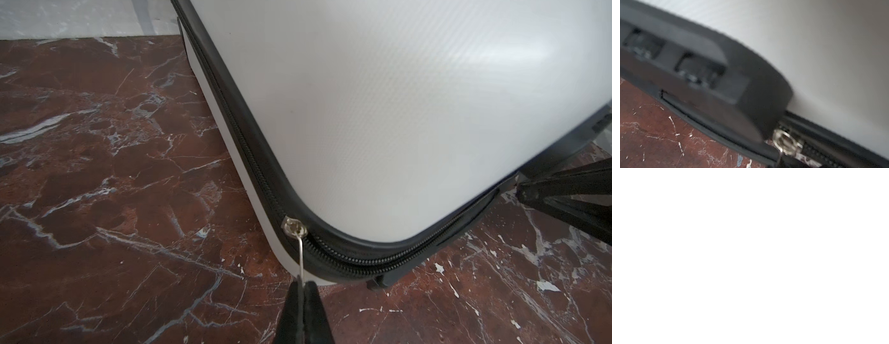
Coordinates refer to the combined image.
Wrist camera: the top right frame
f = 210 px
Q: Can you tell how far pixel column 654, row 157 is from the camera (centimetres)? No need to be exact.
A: 23 centimeters
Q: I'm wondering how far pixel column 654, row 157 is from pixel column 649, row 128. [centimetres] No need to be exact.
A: 3 centimeters
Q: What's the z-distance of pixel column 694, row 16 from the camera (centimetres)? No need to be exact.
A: 6 centimeters
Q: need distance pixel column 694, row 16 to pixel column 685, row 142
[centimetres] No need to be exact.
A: 18 centimeters
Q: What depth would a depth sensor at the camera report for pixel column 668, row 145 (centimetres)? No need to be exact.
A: 23 centimeters
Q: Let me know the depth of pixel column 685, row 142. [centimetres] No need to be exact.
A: 22 centimeters
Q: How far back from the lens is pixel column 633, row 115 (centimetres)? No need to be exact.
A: 25 centimeters
